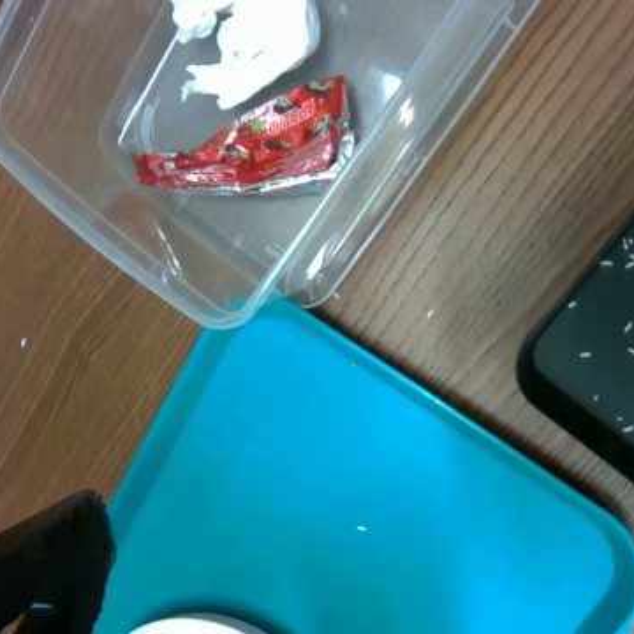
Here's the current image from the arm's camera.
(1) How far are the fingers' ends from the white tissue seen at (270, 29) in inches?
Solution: I'd put it at 11 inches.
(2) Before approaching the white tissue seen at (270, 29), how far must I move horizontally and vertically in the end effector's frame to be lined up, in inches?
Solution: Aligning the claw with the white tissue seen at (270, 29) in the gripper's frame takes 2 inches to the left and 3 inches up.
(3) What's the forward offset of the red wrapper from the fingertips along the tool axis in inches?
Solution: Close to 10 inches.
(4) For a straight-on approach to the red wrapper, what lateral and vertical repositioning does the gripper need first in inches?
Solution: Roughly 2 inches to the left and 1 inch up.
